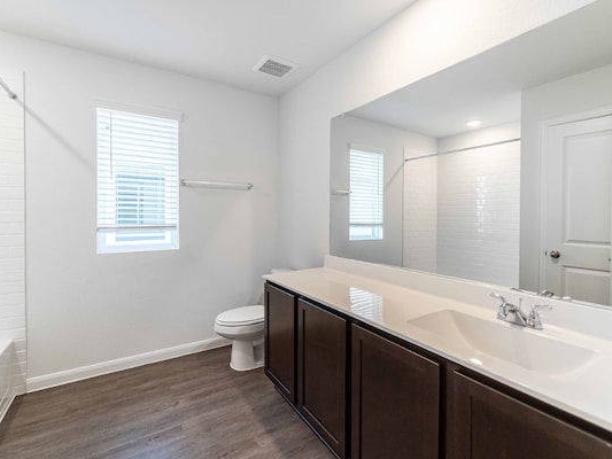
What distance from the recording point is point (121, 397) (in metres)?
2.14

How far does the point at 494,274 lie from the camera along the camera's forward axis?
147cm

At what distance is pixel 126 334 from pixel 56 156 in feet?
4.99

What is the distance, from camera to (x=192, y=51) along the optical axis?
92.3 inches

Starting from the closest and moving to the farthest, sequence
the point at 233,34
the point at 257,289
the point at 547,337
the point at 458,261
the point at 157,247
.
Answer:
the point at 547,337 < the point at 458,261 < the point at 233,34 < the point at 157,247 < the point at 257,289

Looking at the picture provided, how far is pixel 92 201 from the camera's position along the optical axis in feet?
7.84

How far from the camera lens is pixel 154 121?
263 centimetres

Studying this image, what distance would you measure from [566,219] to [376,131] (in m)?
1.27

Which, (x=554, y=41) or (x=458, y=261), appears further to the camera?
(x=458, y=261)

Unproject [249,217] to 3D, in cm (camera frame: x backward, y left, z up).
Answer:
(-310, 58, 13)

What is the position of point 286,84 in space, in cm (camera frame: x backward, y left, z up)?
(-289, 19, 142)

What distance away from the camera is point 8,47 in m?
2.11

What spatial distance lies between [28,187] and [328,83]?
2419 mm

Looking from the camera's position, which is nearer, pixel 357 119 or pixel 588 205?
pixel 588 205

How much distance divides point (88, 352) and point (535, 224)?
10.4 feet

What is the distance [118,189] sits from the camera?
2.49 metres

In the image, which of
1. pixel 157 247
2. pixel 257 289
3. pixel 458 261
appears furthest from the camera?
pixel 257 289

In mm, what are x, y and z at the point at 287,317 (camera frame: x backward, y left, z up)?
(-1916, 117, -567)

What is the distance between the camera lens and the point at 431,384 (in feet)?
3.37

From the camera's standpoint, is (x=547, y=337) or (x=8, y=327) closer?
(x=547, y=337)

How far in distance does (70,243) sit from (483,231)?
114 inches

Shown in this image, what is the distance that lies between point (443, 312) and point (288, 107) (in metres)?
2.49

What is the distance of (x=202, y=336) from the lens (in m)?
2.89
